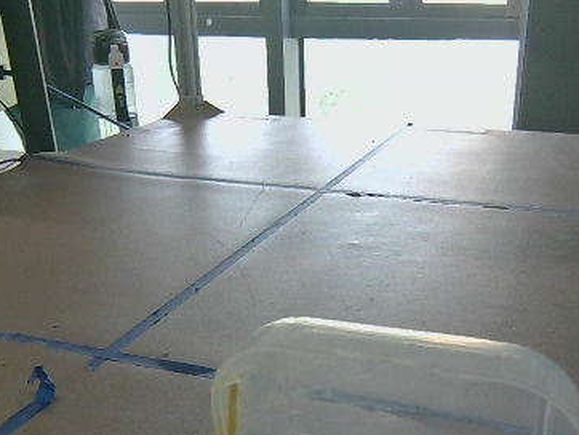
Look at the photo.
Q: Work out whether the spot at (315, 210) or the spot at (442, 317) is the more distant one.
[A] the spot at (442, 317)
[B] the spot at (315, 210)
A: B
Q: Give me the range from the camera to the spot at (69, 211).
[A] 1.208 meters
[B] 0.796 meters
A: B
Q: In the actual world, the spot at (42, 298) is how far from the spot at (280, 429)?
[A] 0.246 meters
[B] 0.682 meters
[C] 1.136 meters
[D] 0.410 meters
A: D
Q: Seen from the camera, which is farther off, the spot at (115, 407) or the spot at (130, 130)?
[A] the spot at (115, 407)
[B] the spot at (130, 130)
A: B
Q: Of the spot at (280, 429) and the spot at (42, 298), which is a longer way from the camera?
[A] the spot at (280, 429)
[B] the spot at (42, 298)
A: B
Q: What's the distance between the spot at (315, 210) and the spot at (130, 130)?
[A] 0.236 meters
[B] 0.157 meters
[C] 0.354 meters
[D] 0.531 meters
A: D
